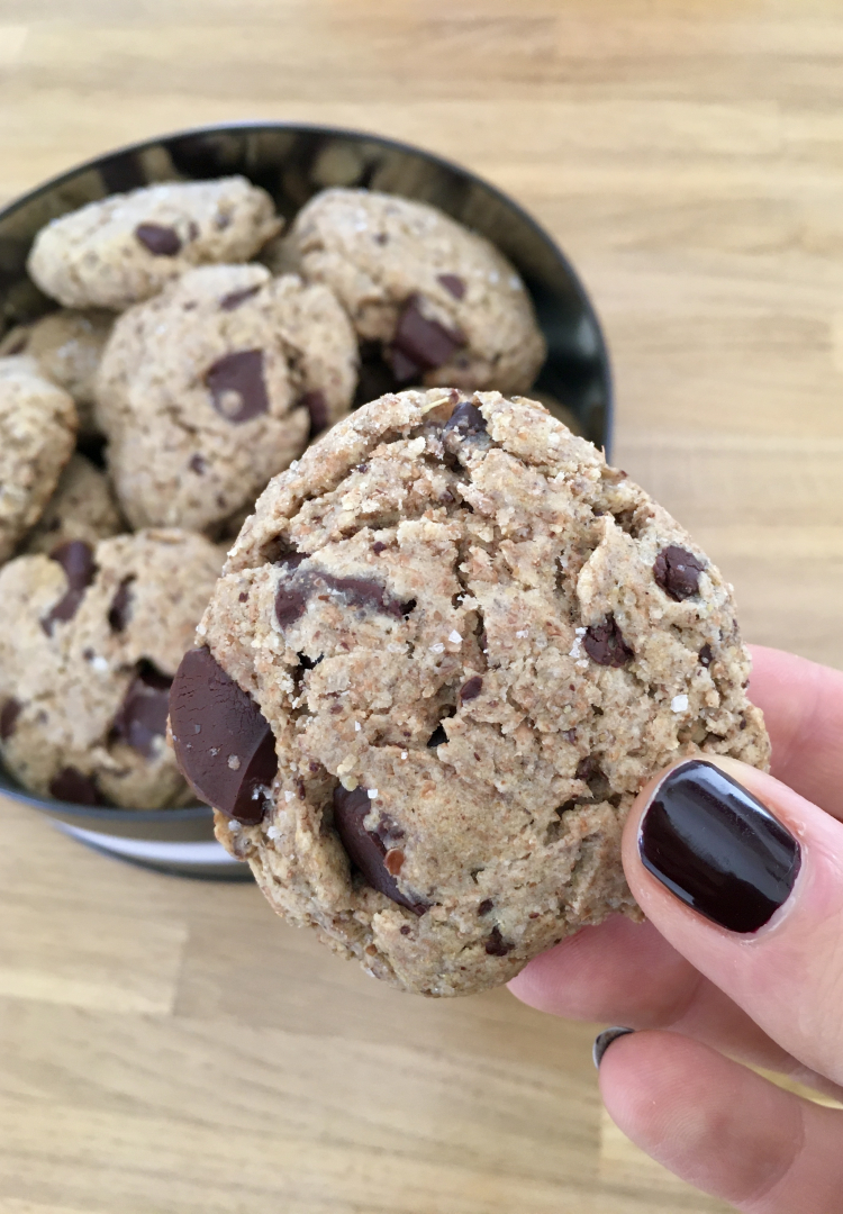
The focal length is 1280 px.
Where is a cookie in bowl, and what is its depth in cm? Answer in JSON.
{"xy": [220, 391], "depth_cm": 21.4}
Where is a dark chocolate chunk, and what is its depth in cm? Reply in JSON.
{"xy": [221, 739], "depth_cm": 13.4}
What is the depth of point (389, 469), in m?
0.133
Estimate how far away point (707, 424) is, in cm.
25.4
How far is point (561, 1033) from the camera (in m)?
0.207
